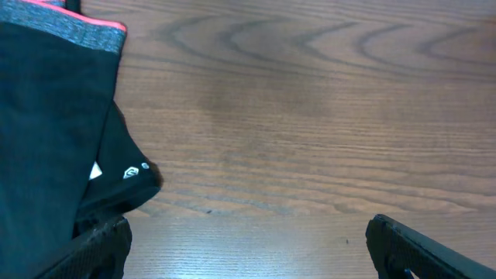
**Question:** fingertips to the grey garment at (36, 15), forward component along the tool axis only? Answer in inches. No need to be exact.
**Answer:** 11 inches.

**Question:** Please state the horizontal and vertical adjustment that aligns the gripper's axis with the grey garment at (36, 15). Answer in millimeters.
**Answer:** 275 millimeters to the left and 74 millimeters up.

